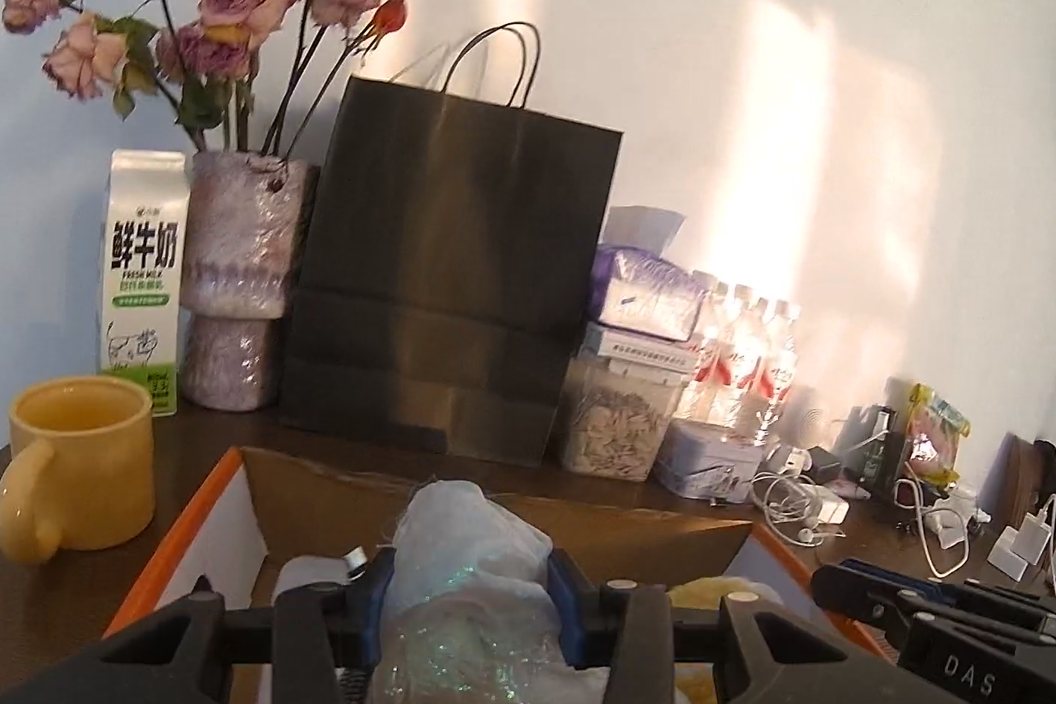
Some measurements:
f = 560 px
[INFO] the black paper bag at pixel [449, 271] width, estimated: 26.0 cm
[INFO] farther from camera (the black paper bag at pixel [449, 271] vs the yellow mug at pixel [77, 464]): the black paper bag
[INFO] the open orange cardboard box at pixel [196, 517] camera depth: 21.8 cm
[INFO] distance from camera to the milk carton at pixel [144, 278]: 39.7 cm
